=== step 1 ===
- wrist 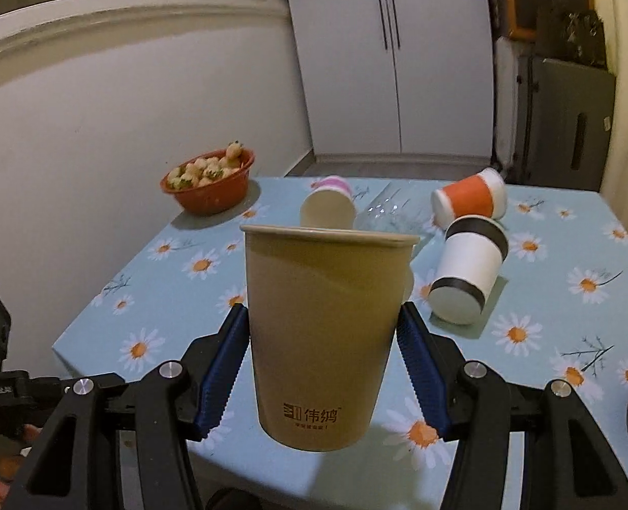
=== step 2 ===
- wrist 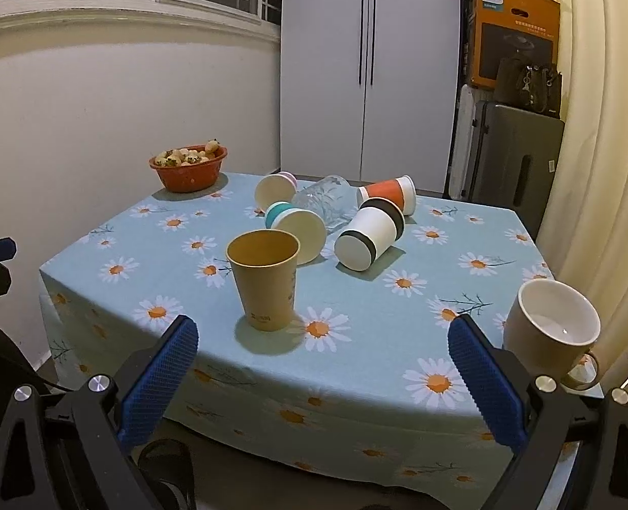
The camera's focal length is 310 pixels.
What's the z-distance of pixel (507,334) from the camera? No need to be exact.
About 262 millimeters from the camera.

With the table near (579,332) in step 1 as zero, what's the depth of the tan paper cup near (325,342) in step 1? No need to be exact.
I'd say -128 millimeters.

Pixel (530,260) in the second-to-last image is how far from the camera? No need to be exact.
The depth is 319 millimeters.

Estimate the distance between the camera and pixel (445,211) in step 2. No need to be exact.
577 millimeters from the camera.

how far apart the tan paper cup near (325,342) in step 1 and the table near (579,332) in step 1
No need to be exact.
Looks like 298 millimeters.

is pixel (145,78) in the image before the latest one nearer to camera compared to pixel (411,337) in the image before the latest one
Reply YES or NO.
NO

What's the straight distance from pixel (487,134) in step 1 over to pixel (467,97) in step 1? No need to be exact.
~228 millimeters

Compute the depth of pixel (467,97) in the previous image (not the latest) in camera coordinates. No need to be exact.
That's 1275 millimeters.

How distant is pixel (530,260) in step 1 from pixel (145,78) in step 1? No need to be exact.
roughly 959 millimeters

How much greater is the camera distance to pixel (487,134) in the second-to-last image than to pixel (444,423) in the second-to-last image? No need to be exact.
1293 millimeters more distance.

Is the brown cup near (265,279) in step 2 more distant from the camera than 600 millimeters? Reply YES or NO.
NO

